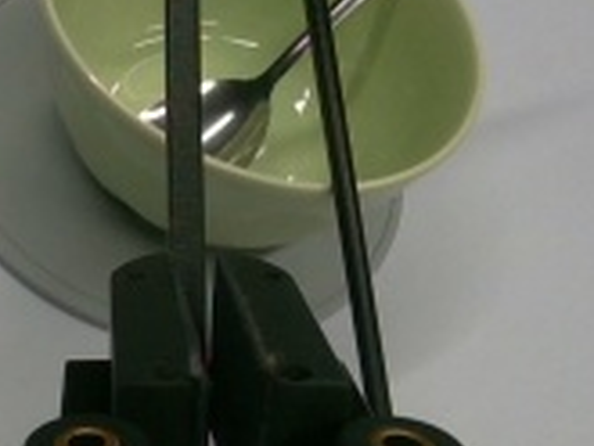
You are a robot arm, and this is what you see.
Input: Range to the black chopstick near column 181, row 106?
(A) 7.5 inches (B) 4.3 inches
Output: (B)
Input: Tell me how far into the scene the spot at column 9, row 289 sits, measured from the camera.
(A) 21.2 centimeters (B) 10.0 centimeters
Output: (A)
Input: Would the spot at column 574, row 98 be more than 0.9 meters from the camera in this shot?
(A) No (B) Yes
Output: (A)
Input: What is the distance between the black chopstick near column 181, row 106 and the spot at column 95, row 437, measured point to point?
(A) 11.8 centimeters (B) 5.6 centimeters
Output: (B)
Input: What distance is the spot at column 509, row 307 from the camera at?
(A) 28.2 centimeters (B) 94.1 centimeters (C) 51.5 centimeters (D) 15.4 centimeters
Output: (A)
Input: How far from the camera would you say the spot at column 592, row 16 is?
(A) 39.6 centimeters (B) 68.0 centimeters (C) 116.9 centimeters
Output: (A)
